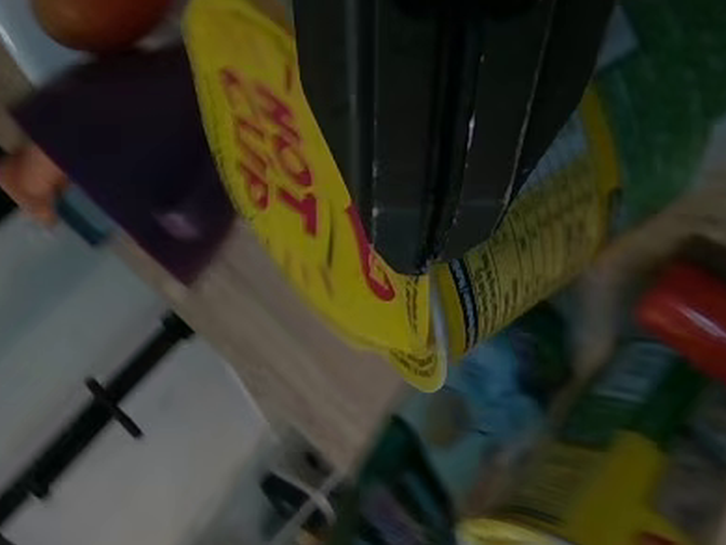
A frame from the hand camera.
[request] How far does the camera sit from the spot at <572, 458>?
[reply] ~255 mm.
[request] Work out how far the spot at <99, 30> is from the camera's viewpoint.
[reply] ~269 mm.
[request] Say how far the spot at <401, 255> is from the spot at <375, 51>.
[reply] ~31 mm.
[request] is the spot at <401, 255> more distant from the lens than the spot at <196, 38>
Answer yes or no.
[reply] No.
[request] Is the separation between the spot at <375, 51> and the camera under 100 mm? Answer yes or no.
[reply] Yes.
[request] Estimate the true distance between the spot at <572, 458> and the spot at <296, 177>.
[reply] ~164 mm.
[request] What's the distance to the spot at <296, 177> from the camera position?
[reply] ~145 mm.
